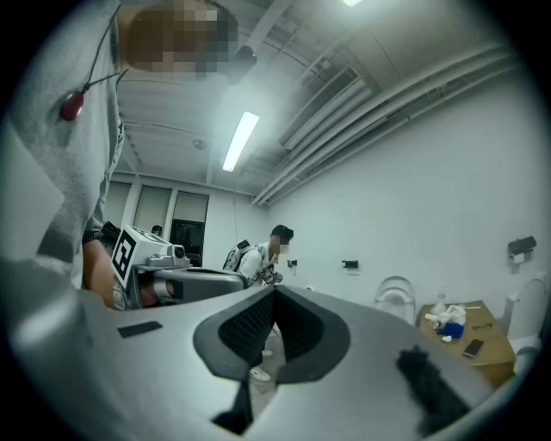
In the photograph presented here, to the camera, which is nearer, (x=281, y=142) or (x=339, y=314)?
(x=339, y=314)

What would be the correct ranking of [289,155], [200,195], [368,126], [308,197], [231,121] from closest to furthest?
[368,126] < [231,121] < [289,155] < [308,197] < [200,195]

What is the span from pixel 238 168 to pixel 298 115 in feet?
5.07

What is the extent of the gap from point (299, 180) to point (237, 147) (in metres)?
1.23

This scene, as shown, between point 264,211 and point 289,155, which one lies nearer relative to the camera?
point 289,155

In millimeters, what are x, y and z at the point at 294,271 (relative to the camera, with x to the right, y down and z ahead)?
(345, 900, 2230)

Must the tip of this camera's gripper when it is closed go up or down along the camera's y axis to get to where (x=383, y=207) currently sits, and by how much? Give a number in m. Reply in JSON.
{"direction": "up", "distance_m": 0.207}

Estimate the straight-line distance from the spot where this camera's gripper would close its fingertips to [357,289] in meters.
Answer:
1.66

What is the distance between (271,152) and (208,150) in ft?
3.54

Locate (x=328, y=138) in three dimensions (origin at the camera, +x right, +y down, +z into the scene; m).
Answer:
(0.632, -0.997, 1.340)

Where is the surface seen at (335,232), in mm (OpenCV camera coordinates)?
(806, 143, 1663)

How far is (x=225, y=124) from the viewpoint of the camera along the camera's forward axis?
1482 mm

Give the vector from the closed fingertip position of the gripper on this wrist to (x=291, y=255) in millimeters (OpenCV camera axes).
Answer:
(303, 581, 2273)

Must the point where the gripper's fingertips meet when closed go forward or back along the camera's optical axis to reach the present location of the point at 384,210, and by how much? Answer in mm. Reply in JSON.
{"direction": "forward", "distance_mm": 1039}

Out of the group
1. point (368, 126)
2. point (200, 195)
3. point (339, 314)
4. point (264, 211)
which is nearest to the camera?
point (339, 314)

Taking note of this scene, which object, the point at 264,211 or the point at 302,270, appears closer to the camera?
the point at 302,270

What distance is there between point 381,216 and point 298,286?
5.491ft

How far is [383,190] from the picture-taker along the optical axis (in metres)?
1.16

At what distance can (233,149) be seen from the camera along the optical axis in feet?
5.29

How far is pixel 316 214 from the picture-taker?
1999 millimetres

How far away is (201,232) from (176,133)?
1947 mm

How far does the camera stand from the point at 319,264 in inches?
70.84

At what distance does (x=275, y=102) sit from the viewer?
122.7cm

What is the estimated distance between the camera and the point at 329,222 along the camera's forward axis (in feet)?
5.79

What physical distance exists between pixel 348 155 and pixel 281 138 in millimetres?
924

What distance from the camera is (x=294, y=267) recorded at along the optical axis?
2245mm

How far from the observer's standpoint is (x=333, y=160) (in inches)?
67.47
